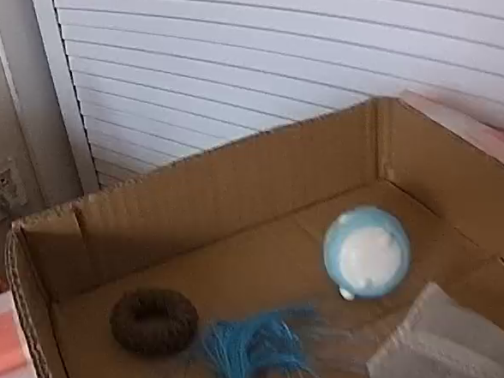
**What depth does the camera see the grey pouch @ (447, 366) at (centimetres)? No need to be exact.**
Maybe 28 centimetres.

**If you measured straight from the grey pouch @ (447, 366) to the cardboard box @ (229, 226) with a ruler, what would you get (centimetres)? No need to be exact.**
Estimated: 17 centimetres.

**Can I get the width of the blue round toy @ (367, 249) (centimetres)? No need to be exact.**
4 centimetres wide.

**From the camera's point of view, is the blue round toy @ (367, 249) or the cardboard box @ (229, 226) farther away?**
The cardboard box is more distant.

